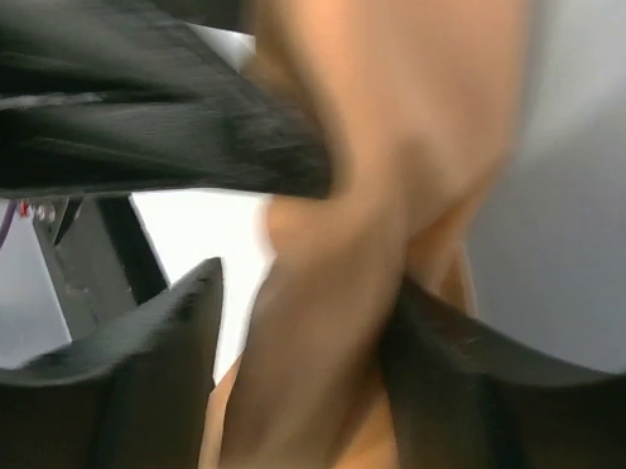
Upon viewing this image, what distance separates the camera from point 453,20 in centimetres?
10.1

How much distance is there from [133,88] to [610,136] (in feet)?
0.32

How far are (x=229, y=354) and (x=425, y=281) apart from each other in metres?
0.13

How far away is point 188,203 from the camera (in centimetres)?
22.9

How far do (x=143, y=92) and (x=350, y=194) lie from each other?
44 mm

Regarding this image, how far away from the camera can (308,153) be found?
0.323 feet

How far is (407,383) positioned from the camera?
0.333 ft

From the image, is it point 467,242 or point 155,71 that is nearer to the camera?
point 155,71

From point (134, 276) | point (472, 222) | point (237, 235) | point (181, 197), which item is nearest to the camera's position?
point (472, 222)

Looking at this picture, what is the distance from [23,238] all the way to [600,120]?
17.89 inches

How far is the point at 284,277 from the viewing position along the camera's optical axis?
0.10 m

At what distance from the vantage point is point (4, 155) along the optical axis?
10.0cm

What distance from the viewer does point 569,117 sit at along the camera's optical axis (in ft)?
0.35

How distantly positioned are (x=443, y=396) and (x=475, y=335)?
0.64 inches

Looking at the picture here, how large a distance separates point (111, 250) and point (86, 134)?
21.4 centimetres

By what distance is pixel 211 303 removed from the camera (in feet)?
0.40

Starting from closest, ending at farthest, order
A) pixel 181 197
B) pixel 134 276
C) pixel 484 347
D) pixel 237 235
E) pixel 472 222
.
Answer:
pixel 484 347
pixel 472 222
pixel 237 235
pixel 181 197
pixel 134 276

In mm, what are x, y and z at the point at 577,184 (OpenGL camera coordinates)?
(59, 11, -109)

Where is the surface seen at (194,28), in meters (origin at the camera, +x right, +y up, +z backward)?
(-0.021, 0.037, -0.086)

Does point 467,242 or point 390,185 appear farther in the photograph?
point 467,242

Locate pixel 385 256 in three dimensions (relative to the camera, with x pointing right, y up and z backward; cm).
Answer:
(1.5, -0.4, -10.4)

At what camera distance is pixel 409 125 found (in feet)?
0.33
